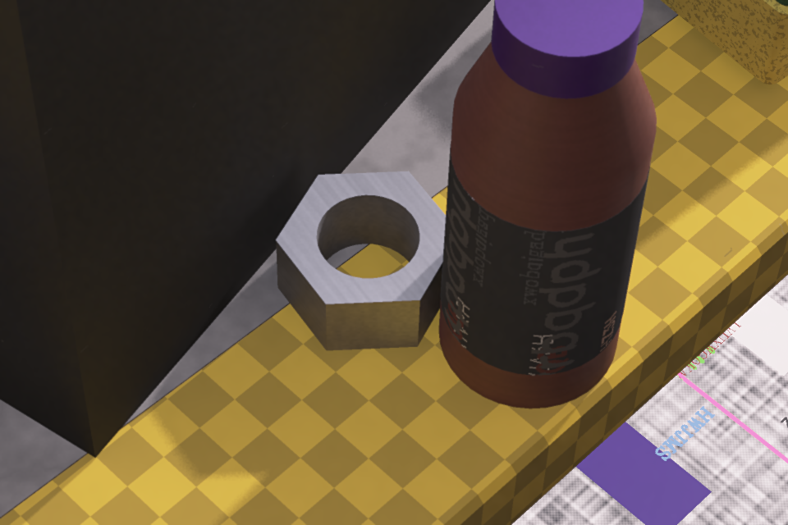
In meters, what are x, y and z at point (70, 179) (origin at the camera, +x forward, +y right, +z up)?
(0.451, -0.065, 0.017)

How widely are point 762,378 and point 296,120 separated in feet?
3.36

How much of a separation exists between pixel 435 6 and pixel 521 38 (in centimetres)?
13.5

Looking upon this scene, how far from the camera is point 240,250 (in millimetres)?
546

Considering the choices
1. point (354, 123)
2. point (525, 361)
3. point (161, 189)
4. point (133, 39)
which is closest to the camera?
point (133, 39)

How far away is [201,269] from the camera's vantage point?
531mm

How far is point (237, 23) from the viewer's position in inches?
19.05

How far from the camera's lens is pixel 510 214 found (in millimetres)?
481

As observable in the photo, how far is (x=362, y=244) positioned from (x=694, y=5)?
115mm

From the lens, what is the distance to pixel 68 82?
431 mm

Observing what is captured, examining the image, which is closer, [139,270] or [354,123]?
[139,270]

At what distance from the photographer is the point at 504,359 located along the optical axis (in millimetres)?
526

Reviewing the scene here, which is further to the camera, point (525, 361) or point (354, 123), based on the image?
point (354, 123)

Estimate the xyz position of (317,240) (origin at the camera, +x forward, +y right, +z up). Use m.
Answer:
(0.548, -0.019, 0.005)

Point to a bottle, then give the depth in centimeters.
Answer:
(545, 200), 47.4 centimeters

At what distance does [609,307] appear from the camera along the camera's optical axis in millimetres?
518

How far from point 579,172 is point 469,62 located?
0.455 ft

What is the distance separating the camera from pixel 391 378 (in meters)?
0.55
